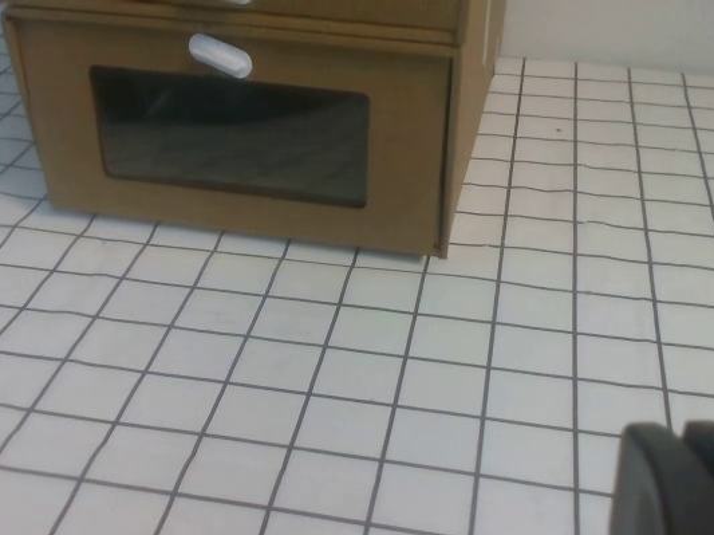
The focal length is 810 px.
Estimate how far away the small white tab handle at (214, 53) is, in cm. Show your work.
Real span ≈ 3.8 cm
Opposite edges: (189, 42), (250, 69)
Span in pixels = sqrt((250 - 189)^2 + (69 - 42)^2) = 67 px
Distance from the camera = focal length * real span / span in pixels = 810 * 3.8 / 67 = 45.9 cm
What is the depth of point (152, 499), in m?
0.391
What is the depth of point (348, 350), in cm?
47.0
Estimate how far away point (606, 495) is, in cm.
39.0
